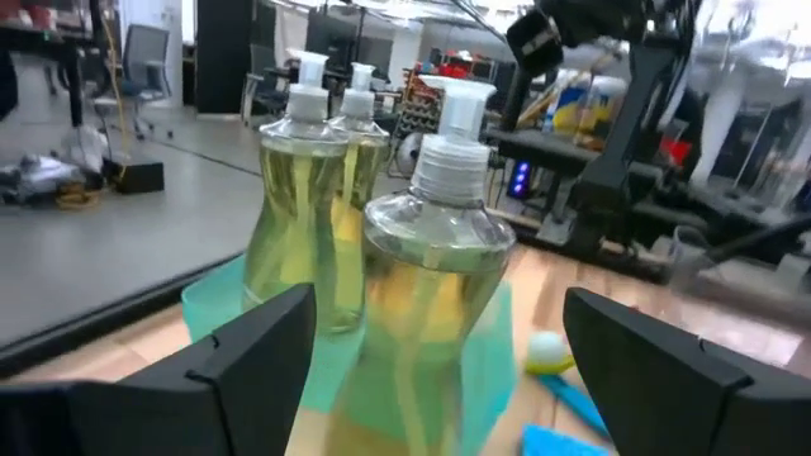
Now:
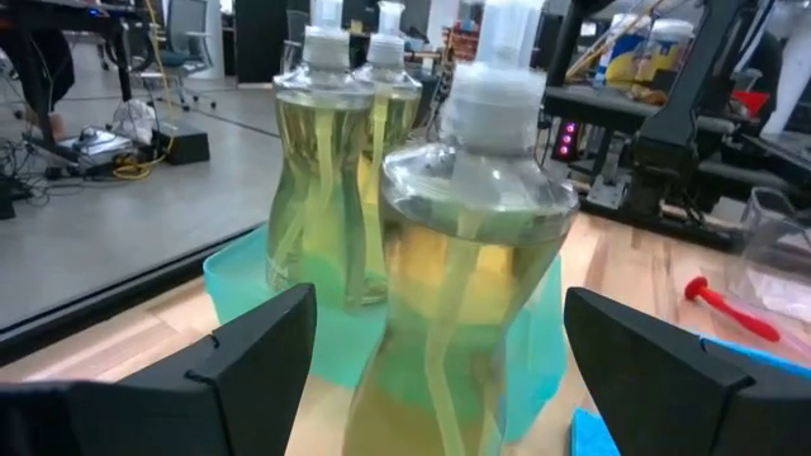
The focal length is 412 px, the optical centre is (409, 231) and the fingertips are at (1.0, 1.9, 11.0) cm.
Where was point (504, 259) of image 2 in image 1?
[458, 285]
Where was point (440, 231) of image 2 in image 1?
[409, 262]
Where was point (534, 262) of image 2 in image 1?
[481, 288]
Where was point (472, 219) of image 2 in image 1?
[434, 254]
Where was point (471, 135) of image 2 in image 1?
[434, 190]
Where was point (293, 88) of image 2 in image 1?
[276, 136]
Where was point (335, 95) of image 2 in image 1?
[314, 144]
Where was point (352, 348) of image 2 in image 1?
[325, 376]
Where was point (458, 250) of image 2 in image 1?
[423, 277]
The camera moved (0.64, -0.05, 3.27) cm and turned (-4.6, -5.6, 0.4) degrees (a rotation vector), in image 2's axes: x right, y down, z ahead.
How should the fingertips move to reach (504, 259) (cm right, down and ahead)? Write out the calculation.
In image 1: (458, 285)
Lens distortion: small
Corrected for the turn = (458, 285) rotated by (4.6, 5.6, -0.4) degrees = (499, 252)
Shift in y = 252 - 259 = -7 px, too small to triangulate
Depth by eye ≈ 11.7 cm
Right of the camera = (x - centre x) · depth / focal length = (504 - 409) · 11.7 / 412 = 2.7 cm
Down from the camera = (y - centre y) · depth / focal length = (259 - 231) · 11.7 / 412 = 0.8 cm
From the fingertips = (right, down, depth) - fingertips = (2.7, 0.8, 11.7) - (1.0, 1.9, 11.0) = (1.7, -1.1, 0.7) cm
If I closed now, would that point be between the fingertips? maybe
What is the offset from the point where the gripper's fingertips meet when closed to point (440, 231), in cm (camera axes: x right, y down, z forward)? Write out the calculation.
In image 1: (409, 262)
Lens distortion: small, but the point shifts too little to triangulate reliably
Depth by eye ≈ 11.4 cm
Right of the camera = (x - centre x) · depth / focal length = (440 - 409) · 11.4 / 412 = 0.9 cm
Down from the camera = (y - centre y) · depth / focal length = (231 - 231) · 11.4 / 412 = 0.0 cm
From the fingertips = (right, down, depth) - fingertips = (0.9, 0.0, 11.4) - (1.0, 1.9, 11.0) = (-0.1, -1.9, 0.4) cm
If I closed now, would that point be between the fingertips? maybe
